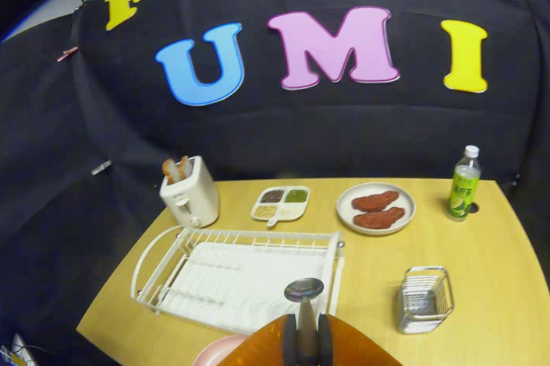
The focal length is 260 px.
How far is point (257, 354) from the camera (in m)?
0.094
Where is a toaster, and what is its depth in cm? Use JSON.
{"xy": [190, 195], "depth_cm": 60.7}
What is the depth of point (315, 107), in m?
0.723
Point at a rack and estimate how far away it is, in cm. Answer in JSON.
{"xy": [237, 276], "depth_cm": 51.9}
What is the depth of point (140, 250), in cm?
65.1
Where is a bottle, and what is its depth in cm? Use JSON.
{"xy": [464, 183], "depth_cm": 49.5}
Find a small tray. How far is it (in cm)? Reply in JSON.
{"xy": [281, 204], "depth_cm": 71.9}
